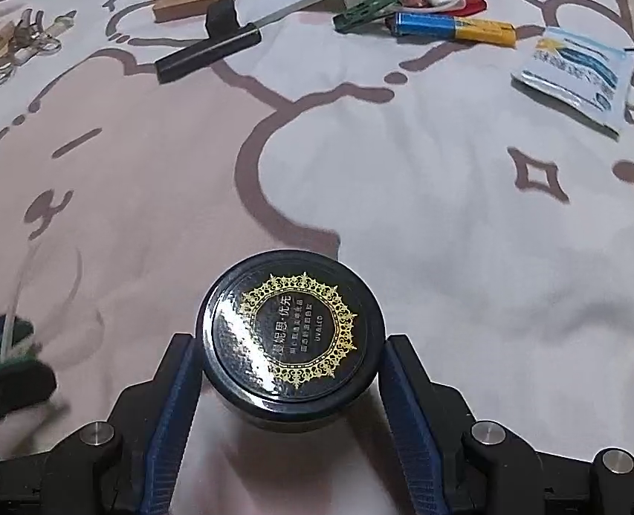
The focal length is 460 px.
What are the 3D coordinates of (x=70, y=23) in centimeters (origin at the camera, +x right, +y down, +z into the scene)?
(-25.4, -24.1, 38.1)

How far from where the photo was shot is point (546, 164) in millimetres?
193

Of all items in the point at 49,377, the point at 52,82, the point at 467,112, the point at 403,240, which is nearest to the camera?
the point at 49,377

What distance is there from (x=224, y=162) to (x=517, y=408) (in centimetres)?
17.4

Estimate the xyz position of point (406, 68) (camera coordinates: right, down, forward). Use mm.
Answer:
(52, -107, 243)

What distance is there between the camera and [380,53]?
259mm

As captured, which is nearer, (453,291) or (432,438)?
(432,438)

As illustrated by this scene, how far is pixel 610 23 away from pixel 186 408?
0.37 metres

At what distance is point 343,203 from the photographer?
0.646ft

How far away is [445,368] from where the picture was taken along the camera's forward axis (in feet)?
0.49

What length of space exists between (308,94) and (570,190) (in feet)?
0.48

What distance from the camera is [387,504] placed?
0.13 m

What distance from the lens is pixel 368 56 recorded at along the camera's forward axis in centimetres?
25.9

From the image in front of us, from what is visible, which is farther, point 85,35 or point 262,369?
point 85,35

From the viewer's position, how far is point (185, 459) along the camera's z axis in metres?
0.14

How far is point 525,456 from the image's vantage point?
0.07 metres

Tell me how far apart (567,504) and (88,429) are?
91 millimetres

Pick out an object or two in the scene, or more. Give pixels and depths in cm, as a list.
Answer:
- round black jar (289, 334): 11.2 cm
